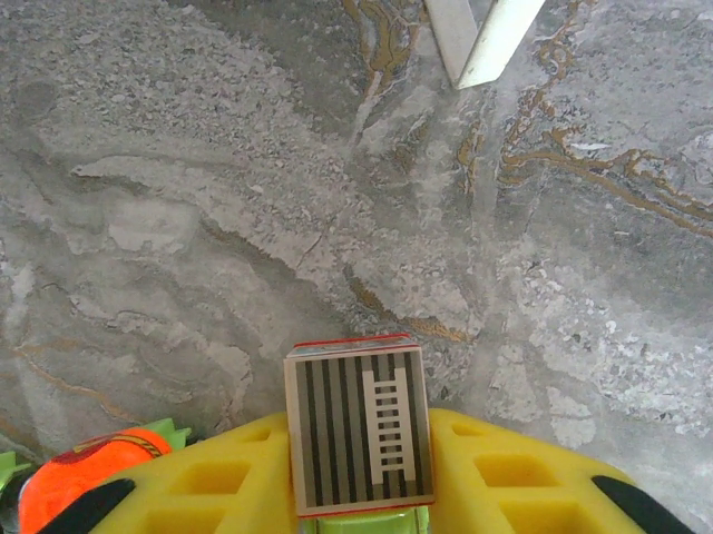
- deeper of the striped-top truck at pixel (358, 428) and the surface at (452, 305): the surface at (452, 305)
- the surface at (57, 299) range from camera: 117 mm
- the surface at (140, 292) → the striped-top truck at pixel (358, 428) length: 74 mm
